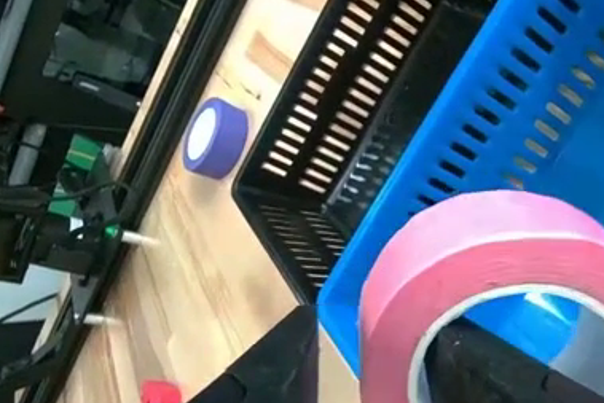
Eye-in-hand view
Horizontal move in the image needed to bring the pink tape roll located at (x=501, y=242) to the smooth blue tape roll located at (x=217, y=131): left.
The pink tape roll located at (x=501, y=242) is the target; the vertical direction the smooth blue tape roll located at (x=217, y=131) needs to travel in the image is down.
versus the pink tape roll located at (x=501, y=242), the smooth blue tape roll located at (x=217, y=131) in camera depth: farther
